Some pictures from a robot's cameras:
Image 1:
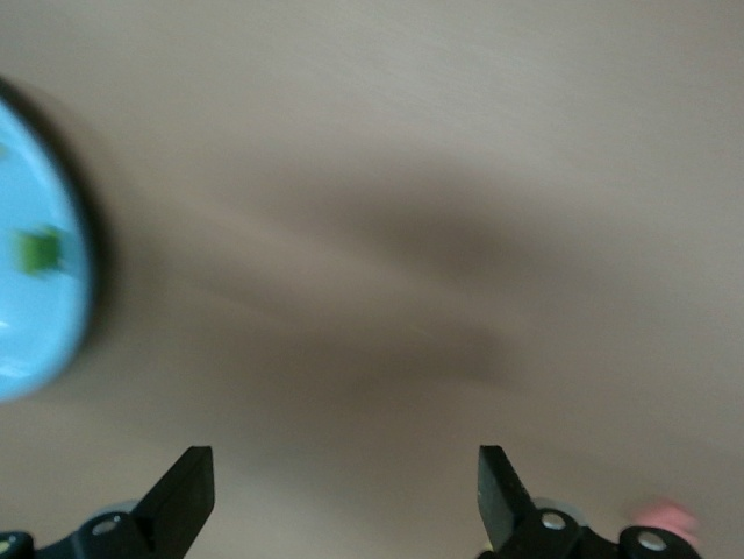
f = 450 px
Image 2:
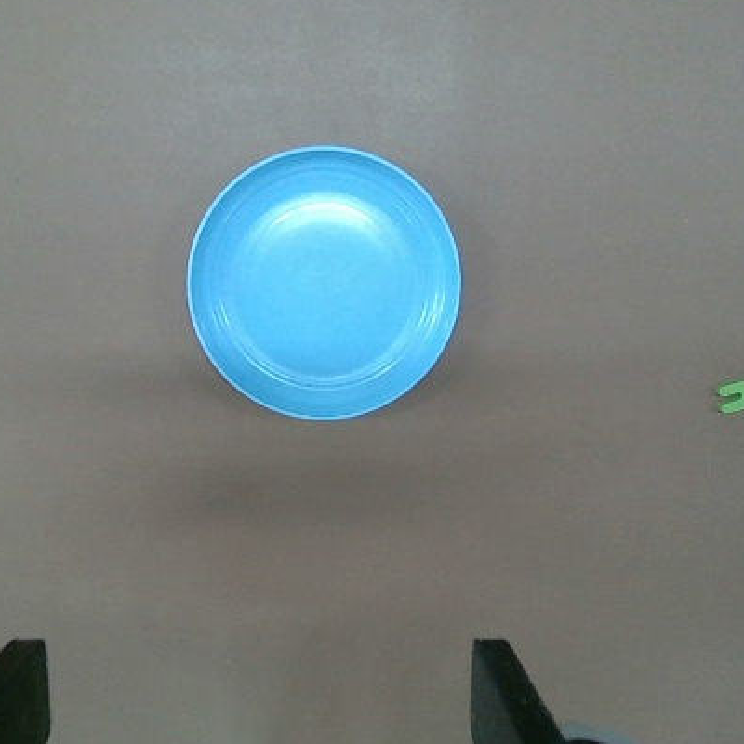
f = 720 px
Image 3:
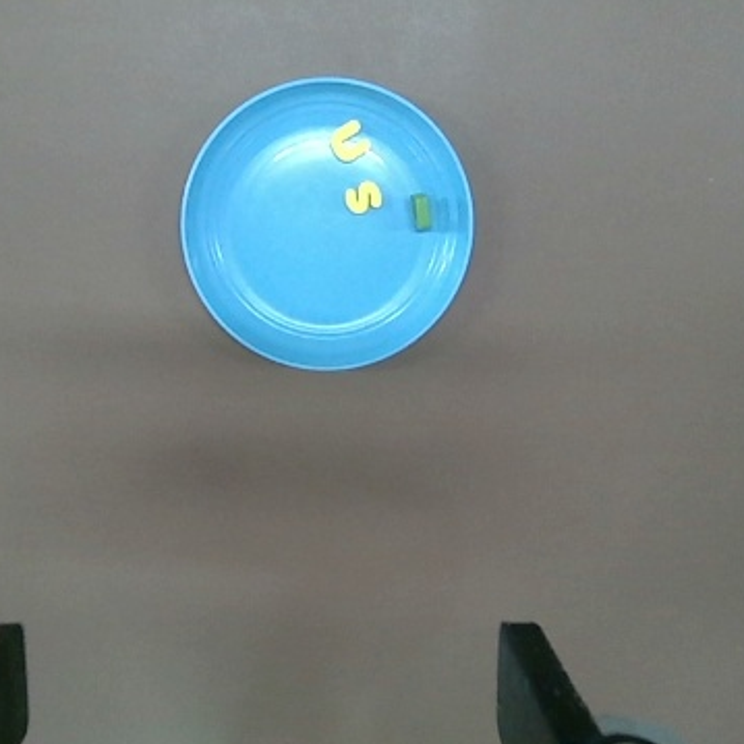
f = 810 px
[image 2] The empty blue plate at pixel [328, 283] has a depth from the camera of 53.5 cm.
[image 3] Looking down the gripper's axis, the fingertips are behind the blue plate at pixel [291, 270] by 40.7 cm.
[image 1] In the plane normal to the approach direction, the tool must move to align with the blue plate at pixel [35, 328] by 18.8 cm left and 2.9 cm up.
